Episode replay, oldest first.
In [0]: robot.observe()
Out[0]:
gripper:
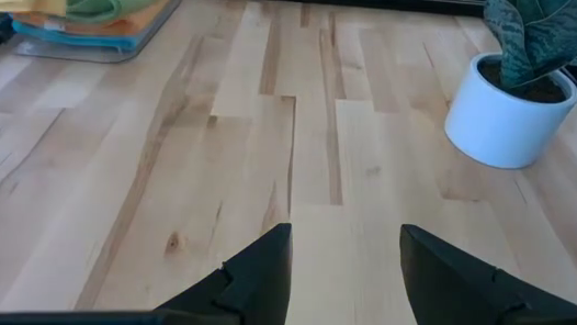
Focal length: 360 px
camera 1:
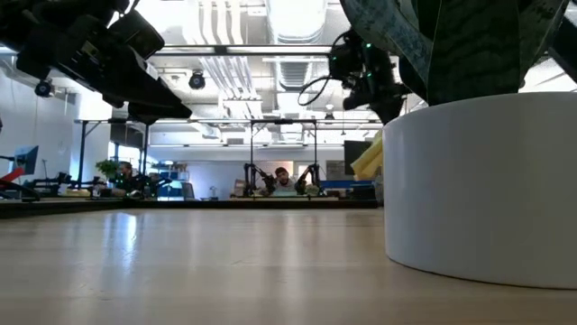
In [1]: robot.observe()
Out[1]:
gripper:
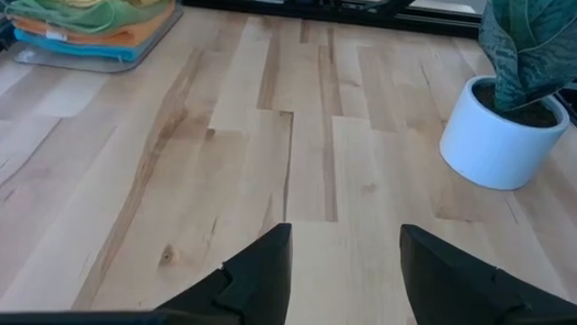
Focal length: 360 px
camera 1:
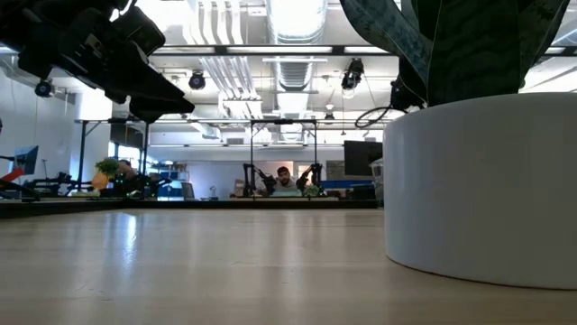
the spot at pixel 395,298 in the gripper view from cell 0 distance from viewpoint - 23.7 centimetres
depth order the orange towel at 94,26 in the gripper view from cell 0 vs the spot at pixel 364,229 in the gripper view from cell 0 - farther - the orange towel at 94,26 in the gripper view from cell 0
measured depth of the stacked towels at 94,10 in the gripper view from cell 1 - 41.3 centimetres
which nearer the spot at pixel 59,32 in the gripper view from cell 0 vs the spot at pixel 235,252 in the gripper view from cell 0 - the spot at pixel 235,252 in the gripper view from cell 0
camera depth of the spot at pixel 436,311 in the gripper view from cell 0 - 7.7 centimetres
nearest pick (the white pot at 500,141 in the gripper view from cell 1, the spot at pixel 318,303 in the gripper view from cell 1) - the spot at pixel 318,303 in the gripper view from cell 1
